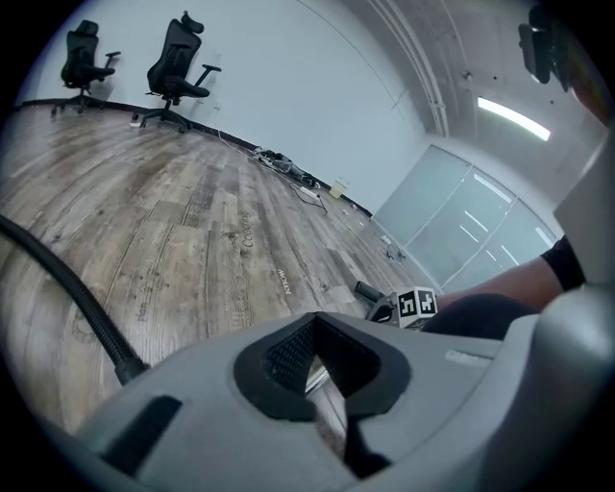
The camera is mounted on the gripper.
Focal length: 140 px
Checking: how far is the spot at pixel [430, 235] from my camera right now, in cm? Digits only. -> 247.4
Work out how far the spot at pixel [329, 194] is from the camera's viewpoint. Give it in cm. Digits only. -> 227.3
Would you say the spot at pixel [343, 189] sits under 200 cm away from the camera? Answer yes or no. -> no
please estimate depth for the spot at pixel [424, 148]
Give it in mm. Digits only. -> 2645
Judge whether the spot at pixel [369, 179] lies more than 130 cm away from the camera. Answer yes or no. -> yes
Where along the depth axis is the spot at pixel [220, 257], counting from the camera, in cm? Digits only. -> 34.7
